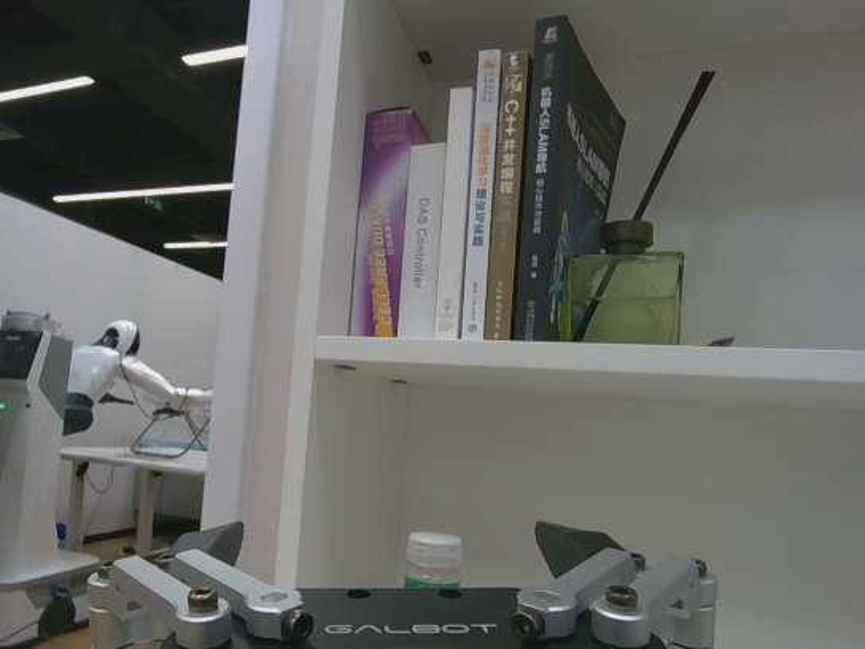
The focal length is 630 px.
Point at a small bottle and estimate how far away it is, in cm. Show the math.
Pixel: (431, 555)
Endpoints: (407, 559), (461, 559)
Apparent size = 461 − 407 = 54 px
Real size ≈ 3.9 cm
Distance = focal length × real size / apparent size = 630 × 3.9 / 54 = 45.5 cm
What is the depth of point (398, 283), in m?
0.509
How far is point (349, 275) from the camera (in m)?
0.519
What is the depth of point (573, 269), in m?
0.507
